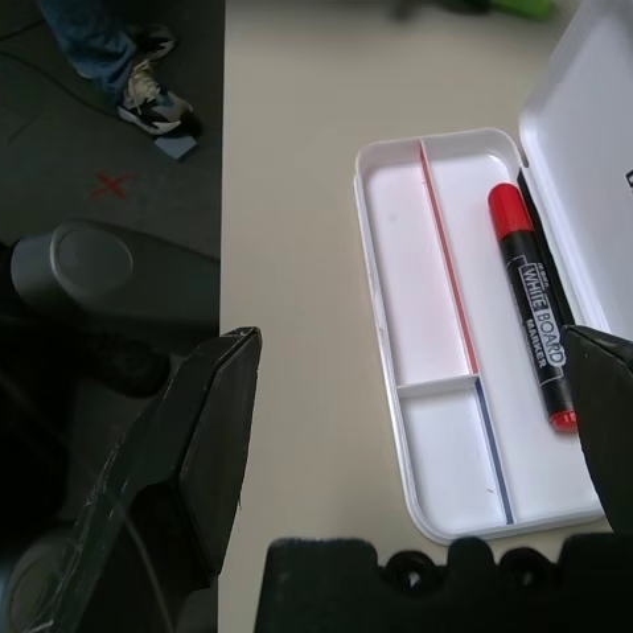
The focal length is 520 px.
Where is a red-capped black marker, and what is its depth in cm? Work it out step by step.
Location: (542, 321)
Opposite edges: (519, 313), (555, 302)
Size in pixels = sqrt((555 - 519)^2 + (313 - 302)^2) = 38 px
True size: about 1.6 cm
Depth = focal length * true size / size in pixels = 520 * 1.6 / 38 = 21.9 cm
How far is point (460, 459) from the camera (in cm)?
21.3
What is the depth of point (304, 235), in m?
0.26
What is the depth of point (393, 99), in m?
0.30
